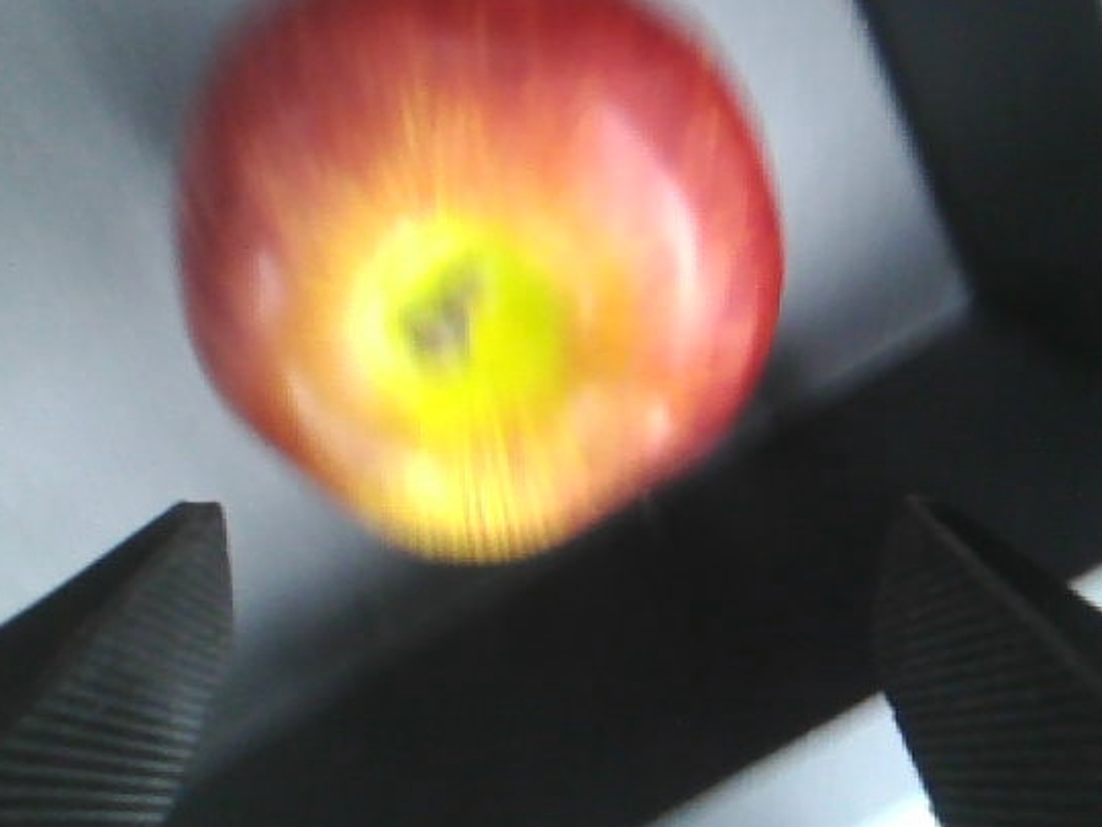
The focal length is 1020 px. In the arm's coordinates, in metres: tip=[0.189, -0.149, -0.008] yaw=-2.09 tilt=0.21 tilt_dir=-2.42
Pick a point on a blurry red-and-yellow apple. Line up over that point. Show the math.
Blurry red-and-yellow apple: pixel (480, 274)
Going straight down, the gripper lands at: (533, 522)
Error right in the picture ~ -0.007 m
Error up in the picture ~ 0.034 m
Picture right, in the arm's axes = (cos(yaw), sin(yaw)) = (cos(-2.09), sin(-2.09)) = (-0.496, -0.868)
Picture up, in the arm's axes = (-sin(yaw), cos(yaw)) = (0.868, -0.496)
Move = error right * picture right + error up * picture up = -0.007 * (-0.496, -0.868) + 0.034 * (0.868, -0.496) = (0.033, -0.011) m
Goal = tip + move = (0.189, -0.149) + (0.033, -0.011) = (0.222, -0.160) m
Length of the move = sqrt(0.033**2 + (-0.011)**2) = 0.035 m
Lined up already (within 0.02 m)? 0.035 >= 0.02, so no
